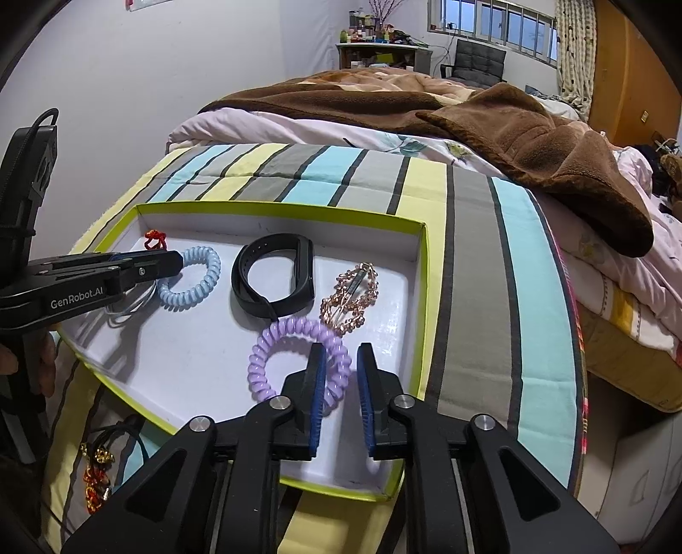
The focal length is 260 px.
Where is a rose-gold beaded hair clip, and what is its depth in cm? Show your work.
Location: (349, 281)
Edge pixels: (334, 286), (366, 307)
Size in the image = √((366 − 334)² + (307 − 286)²) = 38 px
True size ≈ 2.3 cm
Distance = focal length × true size ÷ size in the image = 260 × 2.3 ÷ 38 = 15.7 cm
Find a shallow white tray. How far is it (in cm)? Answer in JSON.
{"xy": [178, 366], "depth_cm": 13.5}
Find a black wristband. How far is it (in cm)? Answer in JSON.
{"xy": [252, 302], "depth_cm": 14.5}
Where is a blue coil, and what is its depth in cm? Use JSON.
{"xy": [197, 255], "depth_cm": 18.2}
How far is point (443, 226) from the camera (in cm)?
20.2
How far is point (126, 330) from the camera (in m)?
0.150
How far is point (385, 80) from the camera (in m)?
0.829
